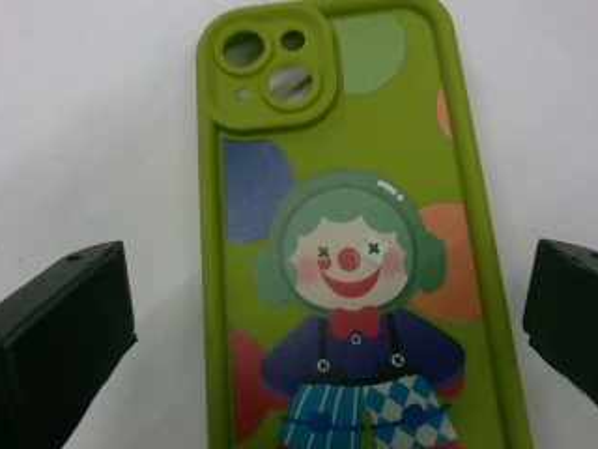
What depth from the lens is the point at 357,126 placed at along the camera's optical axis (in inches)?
4.66

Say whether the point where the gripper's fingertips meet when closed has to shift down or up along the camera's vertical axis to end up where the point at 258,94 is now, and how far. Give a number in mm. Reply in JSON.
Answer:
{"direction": "up", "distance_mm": 46}

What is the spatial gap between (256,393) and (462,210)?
0.073 m

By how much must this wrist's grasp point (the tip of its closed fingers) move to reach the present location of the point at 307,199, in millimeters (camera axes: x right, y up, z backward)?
(-6, 15, -1)

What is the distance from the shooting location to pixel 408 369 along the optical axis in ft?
0.337

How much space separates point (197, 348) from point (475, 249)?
8.2cm

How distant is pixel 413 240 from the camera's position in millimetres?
110

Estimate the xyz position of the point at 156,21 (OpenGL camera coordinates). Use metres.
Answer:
(-0.050, 0.072, -0.142)

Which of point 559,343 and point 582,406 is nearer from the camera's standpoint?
point 559,343

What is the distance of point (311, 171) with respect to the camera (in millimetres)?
116

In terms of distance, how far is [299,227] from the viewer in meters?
0.112

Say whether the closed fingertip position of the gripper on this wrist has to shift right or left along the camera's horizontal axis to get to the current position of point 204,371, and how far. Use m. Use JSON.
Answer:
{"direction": "left", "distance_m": 0.035}

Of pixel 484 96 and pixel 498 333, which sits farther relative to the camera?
pixel 484 96

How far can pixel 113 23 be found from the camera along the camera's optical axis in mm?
143

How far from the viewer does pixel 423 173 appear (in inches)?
4.49

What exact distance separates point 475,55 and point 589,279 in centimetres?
8.8

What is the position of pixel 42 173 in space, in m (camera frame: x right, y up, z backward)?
(-0.084, 0.017, -0.131)

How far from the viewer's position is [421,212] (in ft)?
0.365

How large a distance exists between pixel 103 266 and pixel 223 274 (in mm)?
39

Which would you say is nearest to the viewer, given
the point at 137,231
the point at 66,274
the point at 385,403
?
the point at 66,274

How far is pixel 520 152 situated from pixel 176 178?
0.348ft

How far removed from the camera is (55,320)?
2.50 inches

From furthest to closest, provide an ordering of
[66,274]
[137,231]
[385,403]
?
[137,231] > [385,403] > [66,274]

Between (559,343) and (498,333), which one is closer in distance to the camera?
(559,343)

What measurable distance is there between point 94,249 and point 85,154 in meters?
0.064

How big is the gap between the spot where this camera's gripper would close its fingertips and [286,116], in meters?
0.041

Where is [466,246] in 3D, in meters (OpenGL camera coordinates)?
(0.045, -0.006, -0.109)
